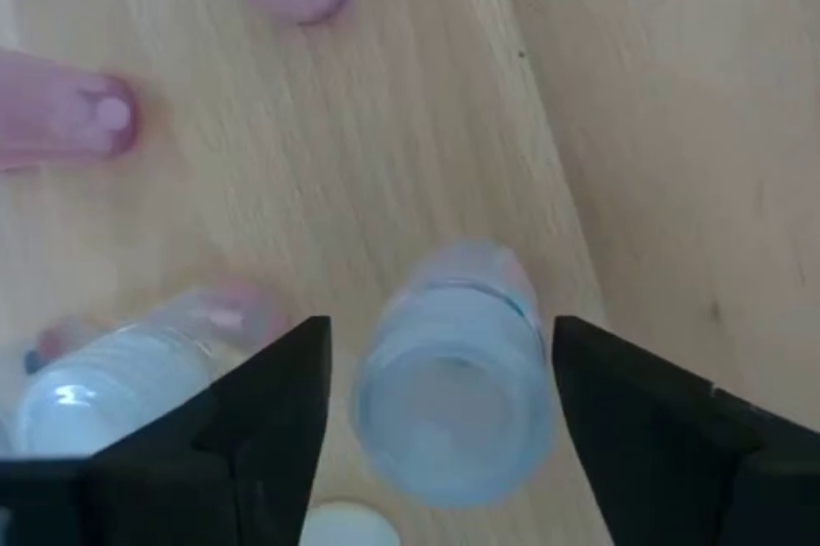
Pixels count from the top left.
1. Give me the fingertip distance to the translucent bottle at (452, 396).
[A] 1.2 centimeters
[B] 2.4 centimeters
[B]
